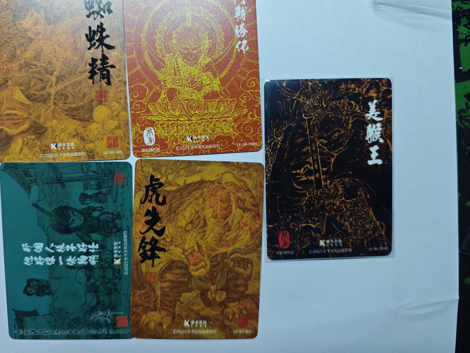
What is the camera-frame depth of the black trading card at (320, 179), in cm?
17.6
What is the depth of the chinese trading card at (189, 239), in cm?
17.7
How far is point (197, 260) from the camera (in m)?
0.18
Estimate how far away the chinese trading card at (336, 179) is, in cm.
17.6
